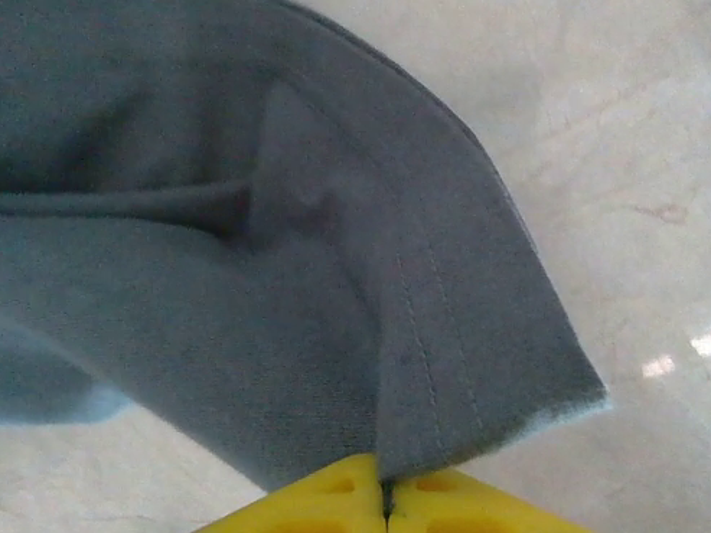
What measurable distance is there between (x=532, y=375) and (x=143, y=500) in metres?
0.181

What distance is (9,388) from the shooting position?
0.207m

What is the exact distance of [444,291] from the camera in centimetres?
11.6

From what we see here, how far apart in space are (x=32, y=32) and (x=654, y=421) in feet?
0.735

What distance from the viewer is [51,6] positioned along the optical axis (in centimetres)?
17.4

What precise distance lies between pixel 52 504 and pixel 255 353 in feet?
0.420

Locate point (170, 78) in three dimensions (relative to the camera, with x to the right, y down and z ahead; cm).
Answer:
(-5.5, -5.6, 17.1)

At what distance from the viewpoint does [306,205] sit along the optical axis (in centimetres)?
17.2

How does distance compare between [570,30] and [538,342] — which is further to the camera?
[570,30]

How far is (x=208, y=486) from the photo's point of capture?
210 mm

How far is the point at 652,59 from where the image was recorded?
0.143m

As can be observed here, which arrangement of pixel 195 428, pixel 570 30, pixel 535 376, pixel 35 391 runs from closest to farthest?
pixel 535 376
pixel 570 30
pixel 195 428
pixel 35 391

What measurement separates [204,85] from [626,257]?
13.3cm

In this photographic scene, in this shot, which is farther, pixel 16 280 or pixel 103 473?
pixel 103 473

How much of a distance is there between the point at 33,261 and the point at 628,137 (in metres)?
0.179

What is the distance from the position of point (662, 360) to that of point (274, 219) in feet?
0.406

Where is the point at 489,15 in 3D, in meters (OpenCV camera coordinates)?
(0.036, -0.067, 0.149)

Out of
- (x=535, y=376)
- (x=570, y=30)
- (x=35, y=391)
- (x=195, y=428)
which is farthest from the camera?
(x=35, y=391)

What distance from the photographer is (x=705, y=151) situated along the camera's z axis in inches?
5.75

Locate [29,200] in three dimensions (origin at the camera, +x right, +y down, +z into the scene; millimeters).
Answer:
(-105, -21, 185)

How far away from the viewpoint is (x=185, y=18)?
16.5 cm

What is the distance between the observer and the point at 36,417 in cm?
21.0

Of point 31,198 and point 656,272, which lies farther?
point 31,198
